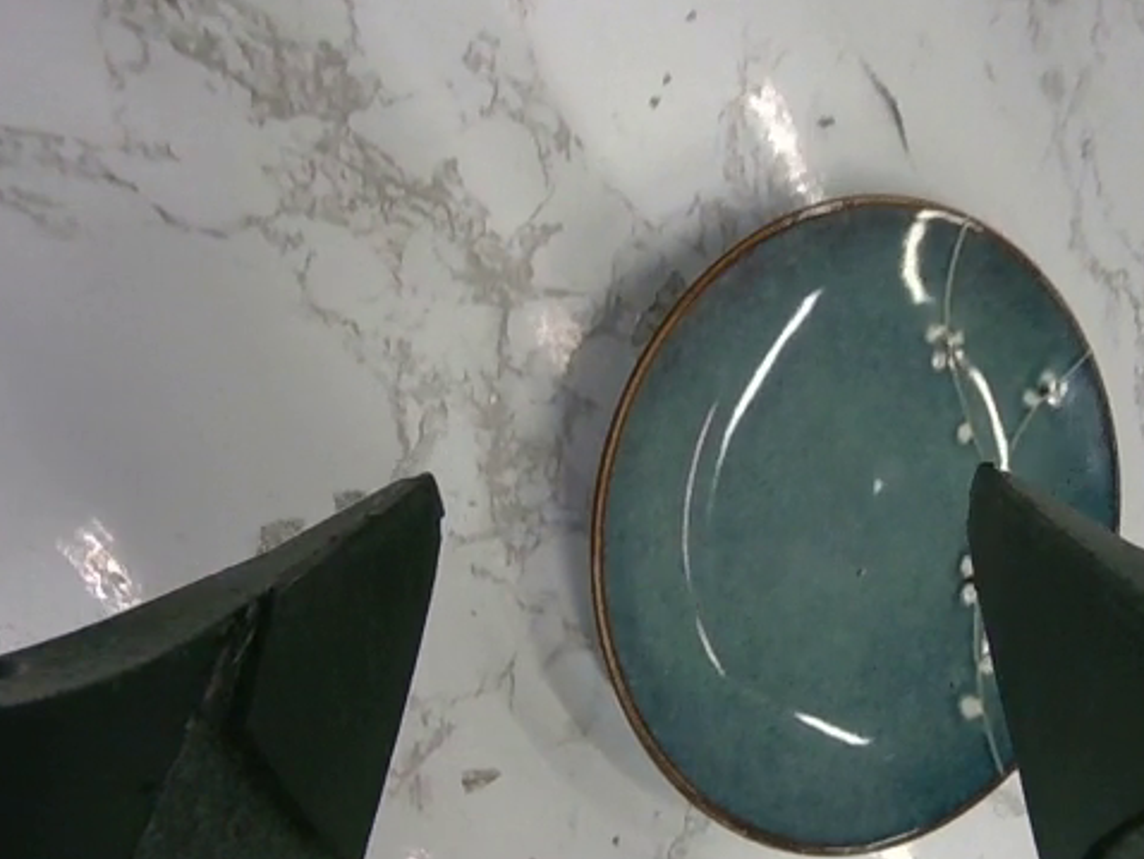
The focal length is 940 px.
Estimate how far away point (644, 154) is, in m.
0.29
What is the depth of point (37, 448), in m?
0.22
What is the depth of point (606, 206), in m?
0.28
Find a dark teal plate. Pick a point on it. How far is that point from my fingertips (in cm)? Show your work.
Where the fingertips would meet: at (699, 494), depth ≈ 14.9 cm
Dark teal plate: at (874, 348), depth ≈ 32.1 cm
Ahead = object depth − fingertip depth = 32.1 − 14.9 = 17.2 cm
Right of the fingertips ≈ 5.8 cm
Down from the fingertips ≈ -2.8 cm
Distance = √(ahead² + right² + down²) = √(17.2² + 5.8² + (-2.8)²) = 18.4 cm
